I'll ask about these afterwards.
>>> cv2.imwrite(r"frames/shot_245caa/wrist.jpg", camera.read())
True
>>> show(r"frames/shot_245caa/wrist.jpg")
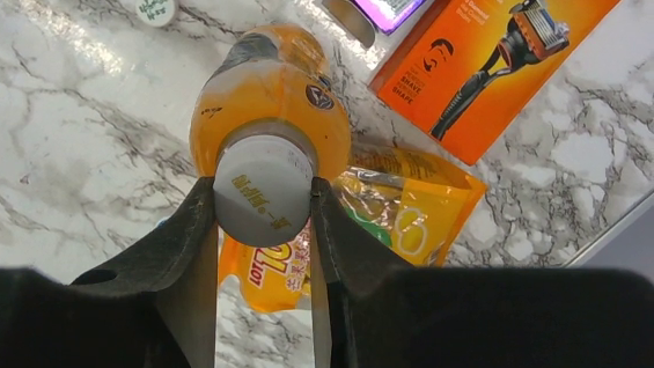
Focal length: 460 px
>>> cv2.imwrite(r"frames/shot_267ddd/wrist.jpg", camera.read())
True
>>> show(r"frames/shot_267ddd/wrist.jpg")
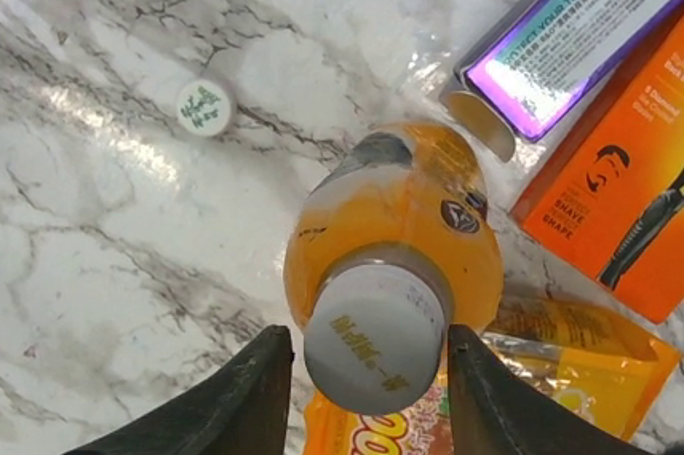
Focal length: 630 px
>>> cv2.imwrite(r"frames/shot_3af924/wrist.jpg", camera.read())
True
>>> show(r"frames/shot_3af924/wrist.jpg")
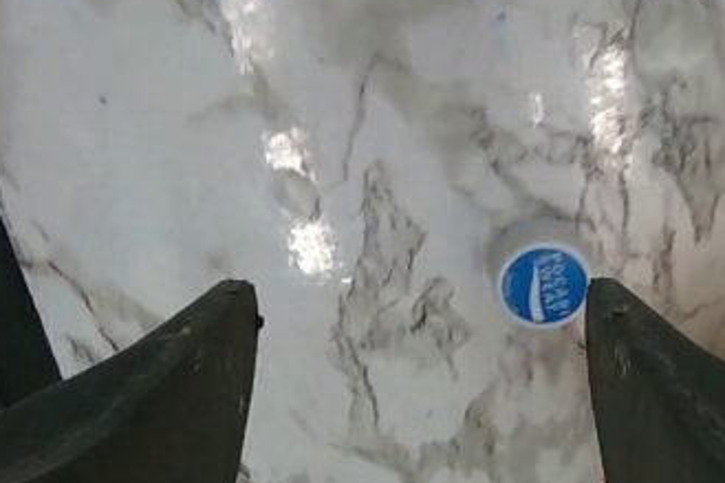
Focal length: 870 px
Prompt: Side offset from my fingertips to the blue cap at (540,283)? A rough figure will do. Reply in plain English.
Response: My estimate is 32 mm right.

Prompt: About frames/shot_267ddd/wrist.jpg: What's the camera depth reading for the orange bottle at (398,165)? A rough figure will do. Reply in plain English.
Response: Maybe 189 mm.

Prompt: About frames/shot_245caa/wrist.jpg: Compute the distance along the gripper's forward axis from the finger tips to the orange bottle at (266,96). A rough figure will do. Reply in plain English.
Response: Estimated 32 mm.

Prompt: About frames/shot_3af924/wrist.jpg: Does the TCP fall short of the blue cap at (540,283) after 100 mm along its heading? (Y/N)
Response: N

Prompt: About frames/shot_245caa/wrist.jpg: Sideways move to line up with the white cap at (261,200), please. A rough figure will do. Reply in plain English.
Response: Roughly 2 mm left for the white cap at (261,200).

